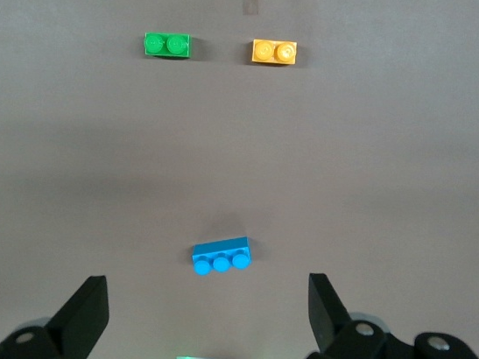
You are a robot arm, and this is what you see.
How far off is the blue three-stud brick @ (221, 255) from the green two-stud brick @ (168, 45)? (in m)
Best guess: 0.337 metres.

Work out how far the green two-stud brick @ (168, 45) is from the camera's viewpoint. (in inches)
The green two-stud brick @ (168, 45) sits about 18.5 inches away.

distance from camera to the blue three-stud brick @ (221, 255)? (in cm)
It's roughly 55.9 centimetres from the lens.

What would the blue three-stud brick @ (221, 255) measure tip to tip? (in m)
Best guess, 0.098 metres.

